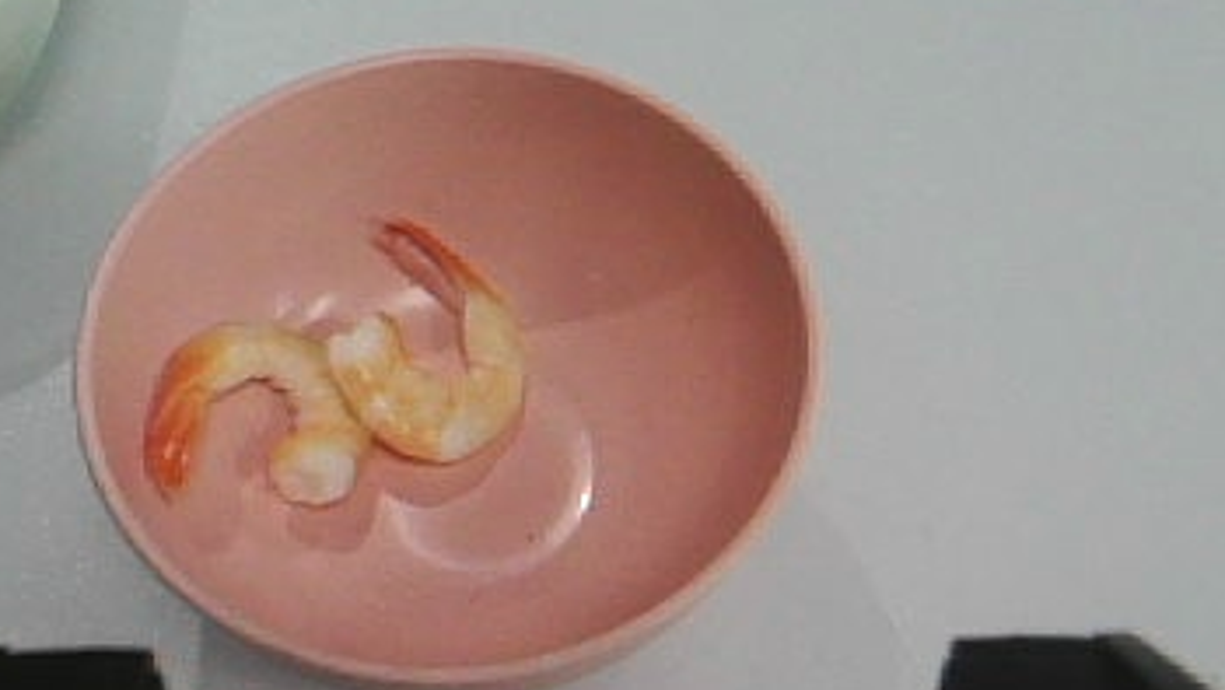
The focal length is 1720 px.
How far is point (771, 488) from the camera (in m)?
0.29
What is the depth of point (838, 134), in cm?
41.1
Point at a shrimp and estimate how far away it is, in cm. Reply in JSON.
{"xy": [428, 415], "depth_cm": 35.2}
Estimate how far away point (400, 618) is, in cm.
33.5
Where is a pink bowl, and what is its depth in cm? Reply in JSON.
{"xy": [505, 572], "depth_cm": 34.2}
